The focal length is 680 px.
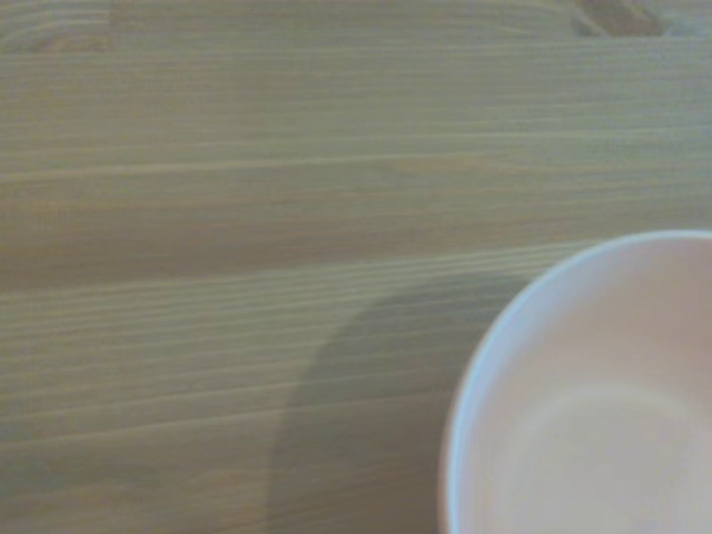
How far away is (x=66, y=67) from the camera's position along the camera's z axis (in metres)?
0.221

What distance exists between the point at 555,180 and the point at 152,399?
0.144 metres

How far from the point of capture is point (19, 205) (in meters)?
0.199

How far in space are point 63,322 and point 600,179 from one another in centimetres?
17.3

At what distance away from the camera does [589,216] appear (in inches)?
8.86

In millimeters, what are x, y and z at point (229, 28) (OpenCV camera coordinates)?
(-43, -83, 236)

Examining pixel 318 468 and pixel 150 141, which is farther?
pixel 150 141

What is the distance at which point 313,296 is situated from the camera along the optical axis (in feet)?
0.656

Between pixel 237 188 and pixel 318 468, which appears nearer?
pixel 318 468

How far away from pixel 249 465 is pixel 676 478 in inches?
4.65

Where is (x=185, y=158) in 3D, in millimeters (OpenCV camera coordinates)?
(-52, -35, 213)

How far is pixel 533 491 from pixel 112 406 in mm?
114

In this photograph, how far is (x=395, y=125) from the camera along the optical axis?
22.9cm

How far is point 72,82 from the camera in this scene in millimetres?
219

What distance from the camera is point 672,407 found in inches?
7.86

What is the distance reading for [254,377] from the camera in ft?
0.616

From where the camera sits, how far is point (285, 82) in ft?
0.756

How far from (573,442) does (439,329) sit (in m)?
0.048

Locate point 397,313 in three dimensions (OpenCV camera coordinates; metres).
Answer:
(0.013, 0.013, 0.202)

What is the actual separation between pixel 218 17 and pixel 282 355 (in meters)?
0.124
